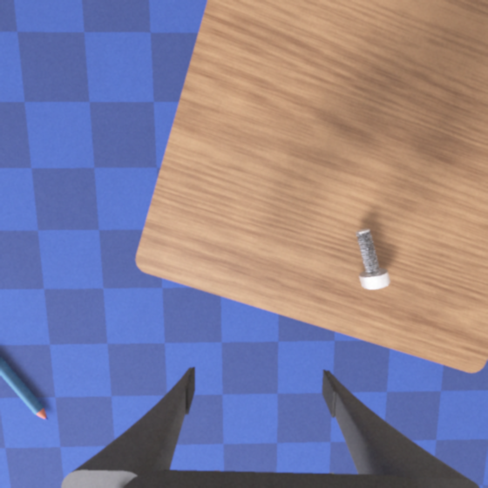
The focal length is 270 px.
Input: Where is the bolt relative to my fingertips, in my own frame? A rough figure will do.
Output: The TCP reaches the bolt after a tool-frame translation of 0.10 m right, 0.06 m up and 0.07 m forward.
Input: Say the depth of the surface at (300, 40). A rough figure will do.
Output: Along the camera's viewing axis, the surface at (300, 40) is 0.22 m out.
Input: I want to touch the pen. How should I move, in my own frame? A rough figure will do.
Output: The displacement from the fingertips to the pen in the end-effector frame is 0.21 m left, 0.06 m down and 0.08 m forward.
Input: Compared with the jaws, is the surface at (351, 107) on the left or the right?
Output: The surface at (351, 107) lies to the gripper's right.
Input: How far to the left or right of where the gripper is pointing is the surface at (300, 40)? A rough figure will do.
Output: Lining my fingers up with the surface at (300, 40) takes a sideways move of 0.04 m right.
